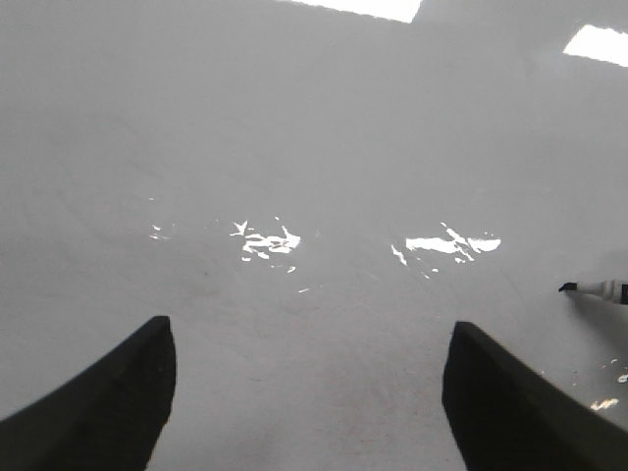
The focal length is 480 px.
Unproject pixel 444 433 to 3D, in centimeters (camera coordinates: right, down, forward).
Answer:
(7.2, 12.1, 27.3)

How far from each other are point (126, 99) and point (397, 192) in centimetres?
13.7

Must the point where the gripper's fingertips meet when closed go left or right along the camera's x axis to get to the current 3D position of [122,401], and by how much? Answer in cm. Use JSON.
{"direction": "left", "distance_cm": 3.2}

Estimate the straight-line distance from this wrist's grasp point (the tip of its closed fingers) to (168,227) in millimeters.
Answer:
118

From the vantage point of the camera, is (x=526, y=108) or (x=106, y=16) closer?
(x=106, y=16)

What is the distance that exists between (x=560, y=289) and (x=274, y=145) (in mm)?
199

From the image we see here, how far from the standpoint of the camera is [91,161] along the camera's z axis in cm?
19.9

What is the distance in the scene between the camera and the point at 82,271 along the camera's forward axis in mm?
201

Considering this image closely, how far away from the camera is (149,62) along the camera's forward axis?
205 mm

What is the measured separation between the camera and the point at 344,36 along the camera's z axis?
23.8cm

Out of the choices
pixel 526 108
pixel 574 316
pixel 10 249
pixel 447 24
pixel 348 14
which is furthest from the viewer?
pixel 574 316

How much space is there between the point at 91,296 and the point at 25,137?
2.68 inches

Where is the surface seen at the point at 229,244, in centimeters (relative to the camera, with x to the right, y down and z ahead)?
(-3.9, 1.3, 22.2)

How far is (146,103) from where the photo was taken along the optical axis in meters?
0.21

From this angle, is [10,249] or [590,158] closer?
[10,249]

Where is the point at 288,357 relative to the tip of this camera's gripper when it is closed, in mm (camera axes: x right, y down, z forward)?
(-12, 36, 120)

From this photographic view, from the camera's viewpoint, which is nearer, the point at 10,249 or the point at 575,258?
the point at 10,249

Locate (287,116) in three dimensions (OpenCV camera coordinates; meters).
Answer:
(-0.013, -0.047, 0.229)

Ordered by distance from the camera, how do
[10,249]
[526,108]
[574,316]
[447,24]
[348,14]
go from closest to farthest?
1. [10,249]
2. [348,14]
3. [447,24]
4. [526,108]
5. [574,316]

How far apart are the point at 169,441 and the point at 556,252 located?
238 mm

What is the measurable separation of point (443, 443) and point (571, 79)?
0.735ft

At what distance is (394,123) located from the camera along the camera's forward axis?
0.25 metres

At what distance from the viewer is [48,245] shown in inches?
7.69

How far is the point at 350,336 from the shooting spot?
248 millimetres

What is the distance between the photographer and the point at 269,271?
0.23 meters

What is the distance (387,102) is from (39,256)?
0.17m

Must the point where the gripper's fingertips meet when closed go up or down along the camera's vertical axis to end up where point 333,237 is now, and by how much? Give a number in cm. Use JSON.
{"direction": "up", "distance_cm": 2.2}
